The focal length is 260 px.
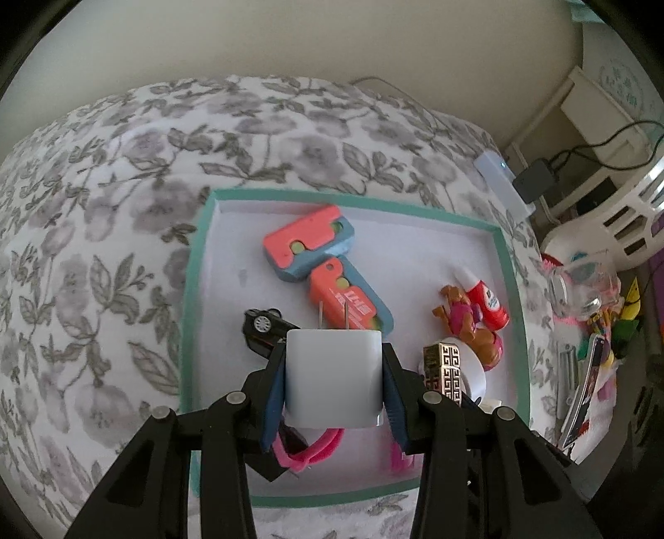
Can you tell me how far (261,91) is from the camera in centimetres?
27.9

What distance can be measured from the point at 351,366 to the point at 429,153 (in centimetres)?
31.4

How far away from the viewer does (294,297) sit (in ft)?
0.637

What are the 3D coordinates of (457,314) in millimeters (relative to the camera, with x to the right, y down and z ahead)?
(104, 24, 190)

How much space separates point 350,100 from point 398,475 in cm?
45.2

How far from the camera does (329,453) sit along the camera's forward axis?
125 mm

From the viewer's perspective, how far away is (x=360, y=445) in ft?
0.546

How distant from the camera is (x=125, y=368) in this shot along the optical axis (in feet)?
0.486

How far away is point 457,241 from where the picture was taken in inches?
9.74

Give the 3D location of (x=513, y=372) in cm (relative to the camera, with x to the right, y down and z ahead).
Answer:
(18.9, 9.1, 20.2)

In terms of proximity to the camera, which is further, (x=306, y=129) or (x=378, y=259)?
(x=306, y=129)

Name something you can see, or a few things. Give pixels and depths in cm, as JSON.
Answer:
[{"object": "lighter", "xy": [445, 365], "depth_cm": 13.9}, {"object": "teal-rimmed white tray", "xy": [195, 257], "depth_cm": 16.4}, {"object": "black toy car", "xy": [266, 330], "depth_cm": 15.1}, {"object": "white plug adapter", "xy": [333, 379], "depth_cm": 10.0}]

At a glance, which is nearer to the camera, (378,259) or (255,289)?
(255,289)

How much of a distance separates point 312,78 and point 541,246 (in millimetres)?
461

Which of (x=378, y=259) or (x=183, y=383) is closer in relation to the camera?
(x=183, y=383)

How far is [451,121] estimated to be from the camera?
35.0 centimetres

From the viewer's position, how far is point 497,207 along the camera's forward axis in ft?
0.964

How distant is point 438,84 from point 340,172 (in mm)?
319
